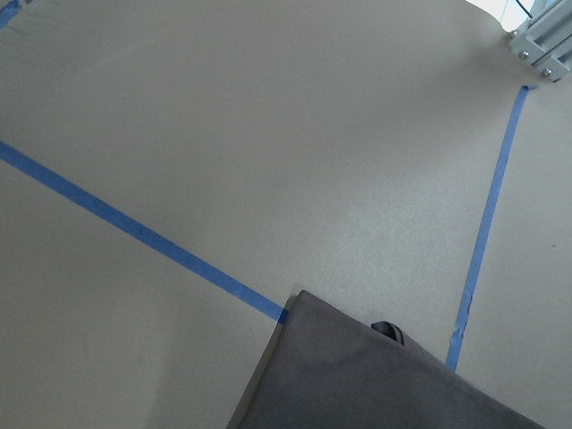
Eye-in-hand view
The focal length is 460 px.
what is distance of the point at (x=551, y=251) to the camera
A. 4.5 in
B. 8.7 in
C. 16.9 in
C
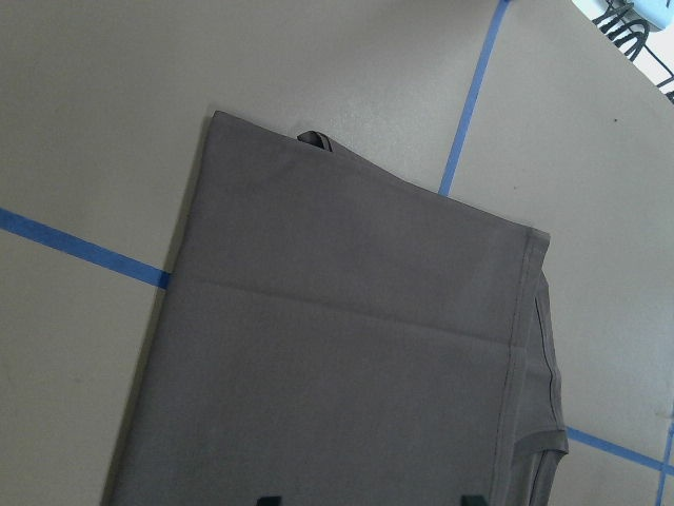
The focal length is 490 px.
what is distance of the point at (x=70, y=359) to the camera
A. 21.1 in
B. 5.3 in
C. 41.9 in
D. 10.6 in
D
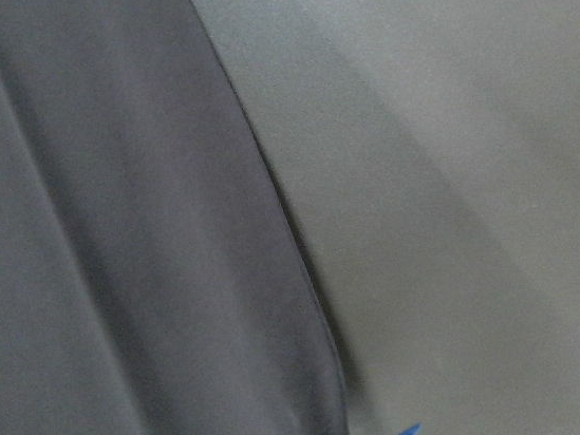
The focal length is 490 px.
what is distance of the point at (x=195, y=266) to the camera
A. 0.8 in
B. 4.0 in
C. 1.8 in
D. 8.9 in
D
